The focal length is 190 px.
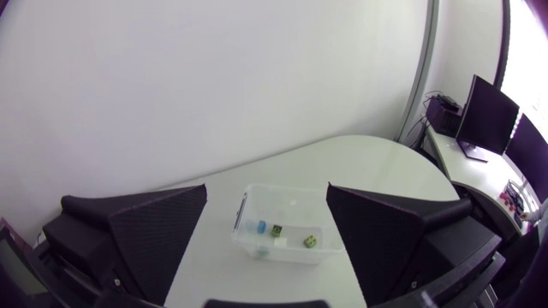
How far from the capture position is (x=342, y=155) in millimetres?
901

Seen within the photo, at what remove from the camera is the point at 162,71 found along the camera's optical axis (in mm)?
517

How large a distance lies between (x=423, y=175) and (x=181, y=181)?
1182mm

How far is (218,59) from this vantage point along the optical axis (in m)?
0.575

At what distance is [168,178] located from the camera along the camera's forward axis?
2.454ft

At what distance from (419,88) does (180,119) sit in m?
1.127

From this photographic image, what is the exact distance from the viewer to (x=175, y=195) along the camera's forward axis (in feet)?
0.237

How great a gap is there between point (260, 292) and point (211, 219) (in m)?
0.315

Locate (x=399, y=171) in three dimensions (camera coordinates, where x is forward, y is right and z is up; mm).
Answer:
(784, 656, -158)

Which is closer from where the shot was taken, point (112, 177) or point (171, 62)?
point (171, 62)

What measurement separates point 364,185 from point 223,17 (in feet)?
2.717

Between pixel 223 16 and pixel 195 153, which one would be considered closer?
pixel 223 16

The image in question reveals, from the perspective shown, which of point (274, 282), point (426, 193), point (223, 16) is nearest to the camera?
point (274, 282)

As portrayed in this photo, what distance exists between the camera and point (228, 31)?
1.748 ft

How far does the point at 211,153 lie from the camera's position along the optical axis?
2.535 feet

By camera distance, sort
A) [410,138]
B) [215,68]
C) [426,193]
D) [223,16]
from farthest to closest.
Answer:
[410,138] → [426,193] → [215,68] → [223,16]

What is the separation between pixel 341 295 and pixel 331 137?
81.2cm

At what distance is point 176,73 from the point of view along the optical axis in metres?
0.542

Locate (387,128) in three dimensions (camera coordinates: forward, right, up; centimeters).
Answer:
(131.2, 95.4, 8.5)

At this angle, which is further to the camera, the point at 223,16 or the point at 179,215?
the point at 223,16

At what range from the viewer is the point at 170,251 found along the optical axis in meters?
0.064

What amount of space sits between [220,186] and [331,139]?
24.63 inches

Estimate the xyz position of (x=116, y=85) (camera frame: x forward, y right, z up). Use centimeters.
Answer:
(46.2, -47.4, 17.2)
